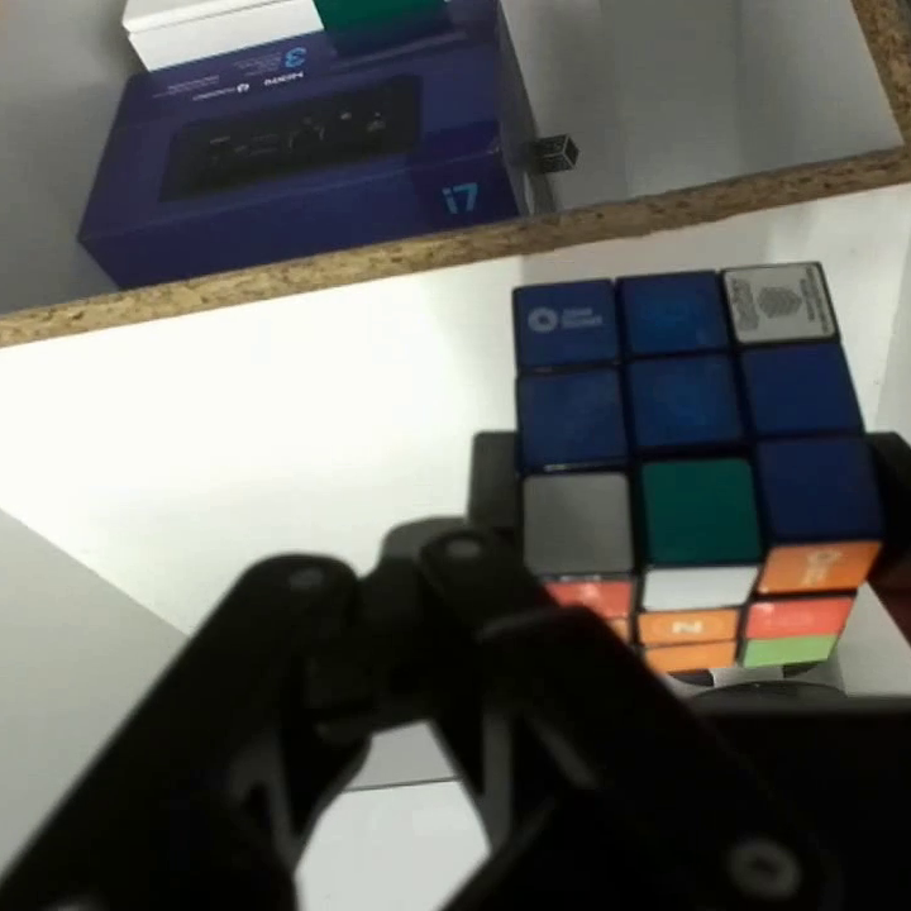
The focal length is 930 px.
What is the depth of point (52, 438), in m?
0.297
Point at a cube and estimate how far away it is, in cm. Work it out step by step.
Location: (692, 397)
Opposite edges: (629, 409), (739, 400)
Apparent size = sqrt((739 - 629)**2 + (409 - 400)**2) = 110 px
Physical size ~ 1.9 cm
Distance from the camera = focal length * physical size / apparent size = 930 * 1.9 / 110 = 16.1 cm
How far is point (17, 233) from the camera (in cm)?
35.1
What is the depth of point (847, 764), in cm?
8.7
